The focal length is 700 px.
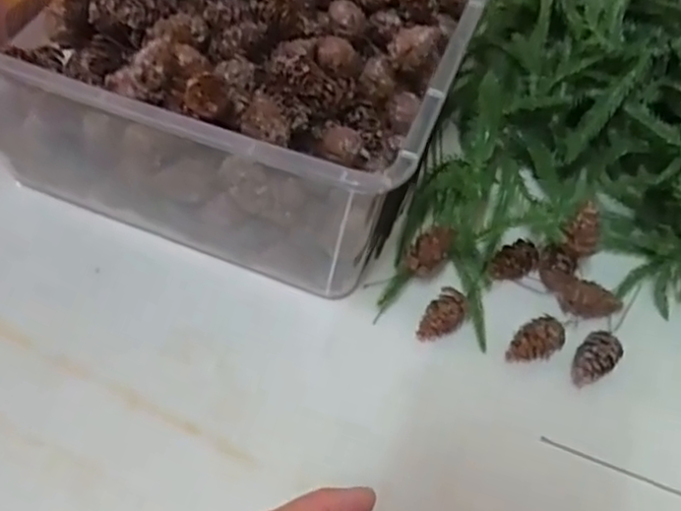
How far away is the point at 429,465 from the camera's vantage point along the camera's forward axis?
0.387 metres

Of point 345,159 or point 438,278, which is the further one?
point 438,278

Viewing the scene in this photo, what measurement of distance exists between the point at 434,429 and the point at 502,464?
41mm

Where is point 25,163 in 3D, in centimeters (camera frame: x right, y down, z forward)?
(-20.1, -5.8, 43.9)

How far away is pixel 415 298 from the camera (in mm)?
438

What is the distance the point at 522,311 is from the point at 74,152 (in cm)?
29.2

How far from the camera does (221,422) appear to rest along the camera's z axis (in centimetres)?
39.2

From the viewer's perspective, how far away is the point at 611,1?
436mm

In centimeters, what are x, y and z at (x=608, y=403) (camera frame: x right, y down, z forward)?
(15.5, 8.5, 40.8)

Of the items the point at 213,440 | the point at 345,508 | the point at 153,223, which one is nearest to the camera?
the point at 345,508

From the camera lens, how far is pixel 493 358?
0.422m

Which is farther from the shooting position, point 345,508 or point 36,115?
point 36,115

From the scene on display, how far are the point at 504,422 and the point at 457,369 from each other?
4.0 centimetres

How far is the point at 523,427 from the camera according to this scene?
402 millimetres

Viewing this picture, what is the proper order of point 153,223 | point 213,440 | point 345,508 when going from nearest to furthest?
point 345,508
point 213,440
point 153,223

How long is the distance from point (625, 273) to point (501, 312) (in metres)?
0.087

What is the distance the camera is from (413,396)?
407 mm

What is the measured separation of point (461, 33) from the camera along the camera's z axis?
0.363 metres

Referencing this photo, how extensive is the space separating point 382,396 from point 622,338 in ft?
0.497

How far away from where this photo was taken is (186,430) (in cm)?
38.5

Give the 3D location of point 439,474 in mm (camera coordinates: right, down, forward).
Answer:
(54, 119, 386)

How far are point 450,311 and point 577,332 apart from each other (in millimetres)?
80

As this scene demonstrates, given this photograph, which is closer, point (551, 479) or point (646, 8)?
point (551, 479)
